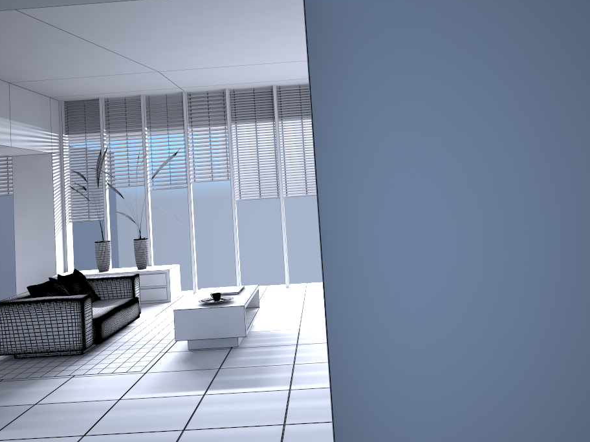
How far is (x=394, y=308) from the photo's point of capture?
7.71 ft

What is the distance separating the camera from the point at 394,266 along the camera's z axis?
2.34 m

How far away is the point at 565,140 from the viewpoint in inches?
90.1

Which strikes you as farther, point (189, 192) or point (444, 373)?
point (189, 192)

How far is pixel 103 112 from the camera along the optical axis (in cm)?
866

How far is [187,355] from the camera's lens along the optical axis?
524 centimetres

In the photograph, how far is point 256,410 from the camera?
3800mm

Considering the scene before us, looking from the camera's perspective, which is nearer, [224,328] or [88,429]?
[88,429]

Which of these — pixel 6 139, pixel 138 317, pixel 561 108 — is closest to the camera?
pixel 561 108

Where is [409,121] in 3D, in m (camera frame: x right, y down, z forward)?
(0.47, -0.41, 2.31)

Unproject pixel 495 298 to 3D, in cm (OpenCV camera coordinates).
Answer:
(80, 31, 233)

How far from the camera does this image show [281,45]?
6264 millimetres

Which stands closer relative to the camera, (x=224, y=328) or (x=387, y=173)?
(x=387, y=173)

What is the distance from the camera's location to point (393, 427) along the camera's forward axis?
2.37 metres

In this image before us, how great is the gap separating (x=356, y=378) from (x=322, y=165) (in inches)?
34.2

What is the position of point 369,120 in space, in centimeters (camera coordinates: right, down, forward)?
(31, -41, 232)

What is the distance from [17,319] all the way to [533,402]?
4.65 meters

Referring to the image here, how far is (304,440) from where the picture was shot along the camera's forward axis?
3.30 m

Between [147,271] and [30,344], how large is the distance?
2759mm

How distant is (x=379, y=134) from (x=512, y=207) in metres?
0.61

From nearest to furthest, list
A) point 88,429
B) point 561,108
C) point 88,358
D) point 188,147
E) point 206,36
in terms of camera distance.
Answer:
point 561,108
point 88,429
point 88,358
point 206,36
point 188,147

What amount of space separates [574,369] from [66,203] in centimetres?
792

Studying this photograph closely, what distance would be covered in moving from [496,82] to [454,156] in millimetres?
354
